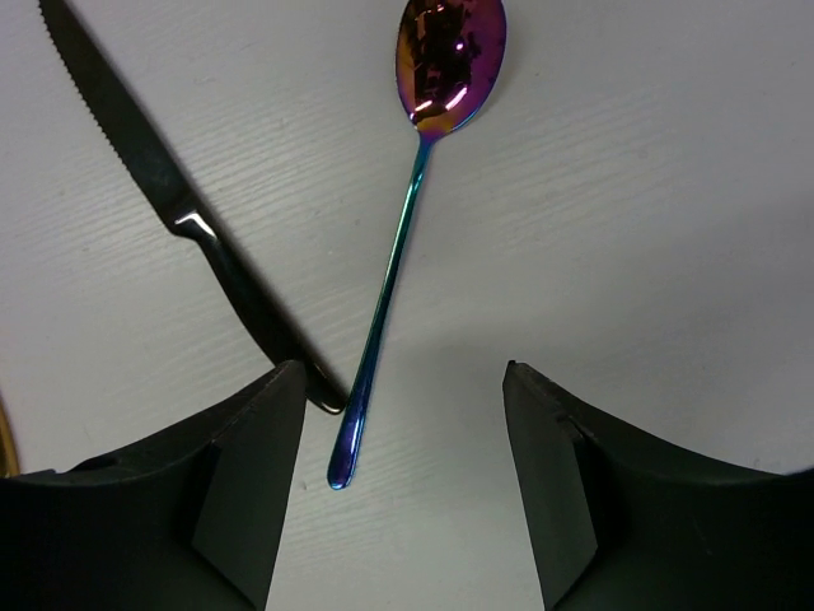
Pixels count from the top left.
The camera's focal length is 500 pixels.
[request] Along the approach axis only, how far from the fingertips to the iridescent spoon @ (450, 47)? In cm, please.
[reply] 9.5 centimetres
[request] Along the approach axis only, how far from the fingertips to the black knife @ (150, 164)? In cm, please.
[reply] 9.5 centimetres
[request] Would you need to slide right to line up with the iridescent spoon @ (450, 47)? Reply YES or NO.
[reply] YES
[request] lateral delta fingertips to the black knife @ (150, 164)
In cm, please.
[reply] Left: 10.5 centimetres
